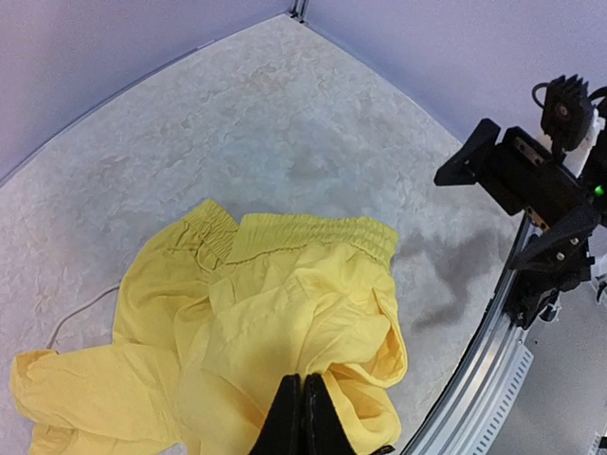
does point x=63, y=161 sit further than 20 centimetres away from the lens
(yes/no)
Yes
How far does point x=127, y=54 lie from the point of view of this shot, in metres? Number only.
0.439
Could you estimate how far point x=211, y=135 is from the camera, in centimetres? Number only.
47.5
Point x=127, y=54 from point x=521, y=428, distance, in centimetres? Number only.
91.8
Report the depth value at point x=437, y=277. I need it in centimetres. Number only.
45.9
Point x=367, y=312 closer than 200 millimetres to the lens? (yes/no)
Yes
